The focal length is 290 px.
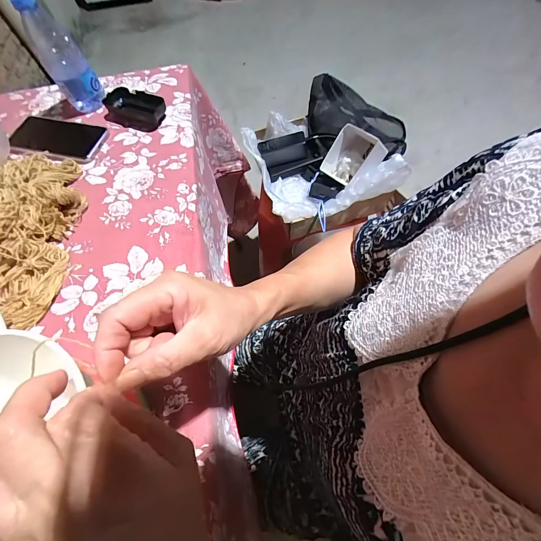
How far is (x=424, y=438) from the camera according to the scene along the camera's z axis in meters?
0.18

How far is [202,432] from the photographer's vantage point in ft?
0.97

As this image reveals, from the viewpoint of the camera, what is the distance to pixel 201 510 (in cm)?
15.3

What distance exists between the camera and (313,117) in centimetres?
77.7

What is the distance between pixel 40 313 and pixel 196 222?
0.23 meters

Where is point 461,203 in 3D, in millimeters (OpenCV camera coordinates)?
(150, -53, 225)

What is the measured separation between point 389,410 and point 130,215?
16.04 inches

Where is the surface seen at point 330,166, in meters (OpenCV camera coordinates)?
(0.153, -0.263, 0.726)

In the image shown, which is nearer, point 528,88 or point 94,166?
point 94,166

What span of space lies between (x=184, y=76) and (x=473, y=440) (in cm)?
69.3

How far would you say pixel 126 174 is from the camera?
45.7 centimetres

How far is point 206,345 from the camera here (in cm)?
19.3

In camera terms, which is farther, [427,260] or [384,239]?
[384,239]

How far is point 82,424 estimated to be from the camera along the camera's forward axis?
135 mm

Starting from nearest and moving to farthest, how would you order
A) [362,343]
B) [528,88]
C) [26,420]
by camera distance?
[26,420] < [362,343] < [528,88]

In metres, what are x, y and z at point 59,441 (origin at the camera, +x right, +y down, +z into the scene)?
(-0.096, 0.077, 0.129)

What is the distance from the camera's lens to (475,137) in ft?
5.51

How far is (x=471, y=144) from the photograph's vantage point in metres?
1.69

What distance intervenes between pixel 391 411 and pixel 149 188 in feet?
1.41

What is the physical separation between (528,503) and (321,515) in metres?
0.41

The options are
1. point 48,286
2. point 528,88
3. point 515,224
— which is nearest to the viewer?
point 515,224

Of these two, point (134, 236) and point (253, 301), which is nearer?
point (253, 301)

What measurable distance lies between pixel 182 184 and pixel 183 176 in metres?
0.02
